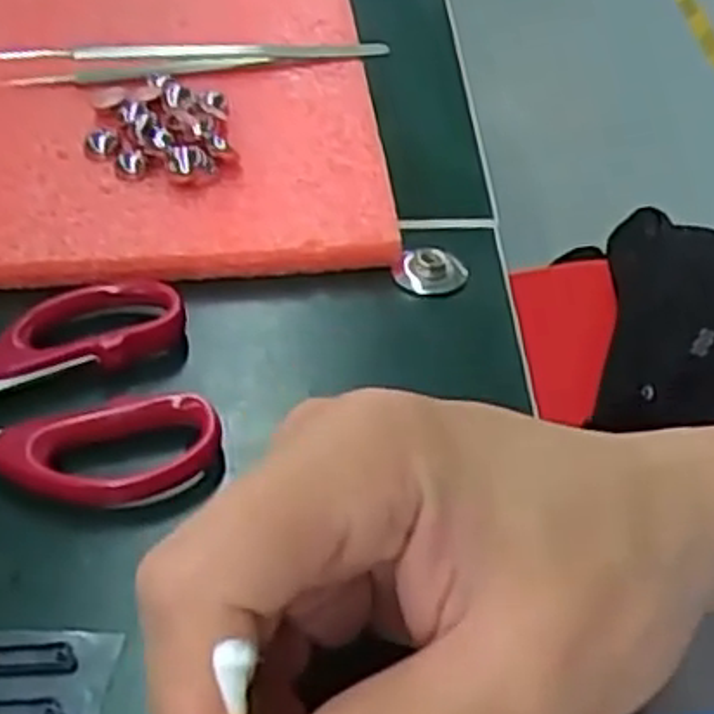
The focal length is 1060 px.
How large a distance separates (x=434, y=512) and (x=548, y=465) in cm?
2.5

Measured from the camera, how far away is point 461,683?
0.18m

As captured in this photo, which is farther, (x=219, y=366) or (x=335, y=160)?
(x=335, y=160)

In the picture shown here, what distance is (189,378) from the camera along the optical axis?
0.32 m

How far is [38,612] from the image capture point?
0.844ft

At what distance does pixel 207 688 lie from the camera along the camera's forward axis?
16.9 cm

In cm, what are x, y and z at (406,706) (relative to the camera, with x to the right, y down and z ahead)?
(0.9, 5.9, 18.2)

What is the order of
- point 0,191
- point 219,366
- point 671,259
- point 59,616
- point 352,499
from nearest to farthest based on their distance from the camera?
point 352,499 → point 59,616 → point 219,366 → point 0,191 → point 671,259

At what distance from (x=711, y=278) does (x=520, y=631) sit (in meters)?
0.62

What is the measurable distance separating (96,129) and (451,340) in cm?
15.9

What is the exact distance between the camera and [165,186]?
14.25 inches

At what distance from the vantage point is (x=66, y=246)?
340 millimetres

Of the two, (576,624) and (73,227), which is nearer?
(576,624)

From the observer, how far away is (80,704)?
0.791 feet

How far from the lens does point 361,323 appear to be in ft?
1.09

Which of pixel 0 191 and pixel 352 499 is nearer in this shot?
pixel 352 499

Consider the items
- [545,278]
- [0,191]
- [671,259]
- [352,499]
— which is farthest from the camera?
[545,278]

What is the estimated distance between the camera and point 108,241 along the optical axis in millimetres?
341

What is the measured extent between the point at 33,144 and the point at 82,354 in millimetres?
110

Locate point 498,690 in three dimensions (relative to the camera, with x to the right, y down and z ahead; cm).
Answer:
(2.4, 5.7, 18.3)

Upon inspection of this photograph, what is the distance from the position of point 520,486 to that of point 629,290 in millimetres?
542

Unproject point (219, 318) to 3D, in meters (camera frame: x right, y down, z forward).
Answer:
(-0.044, -0.013, 0.343)

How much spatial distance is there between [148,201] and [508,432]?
0.20 m
